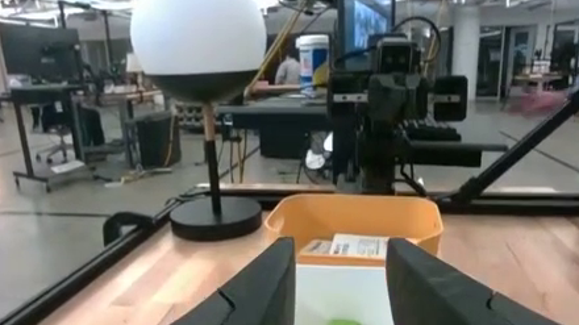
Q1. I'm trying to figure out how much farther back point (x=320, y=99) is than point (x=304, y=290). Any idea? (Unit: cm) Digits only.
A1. 93

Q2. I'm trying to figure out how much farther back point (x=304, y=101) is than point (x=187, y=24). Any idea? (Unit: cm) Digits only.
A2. 67

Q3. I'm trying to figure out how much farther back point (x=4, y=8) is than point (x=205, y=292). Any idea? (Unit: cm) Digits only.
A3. 404

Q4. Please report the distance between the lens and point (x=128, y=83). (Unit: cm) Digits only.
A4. 445

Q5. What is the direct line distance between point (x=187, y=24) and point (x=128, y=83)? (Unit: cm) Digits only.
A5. 418

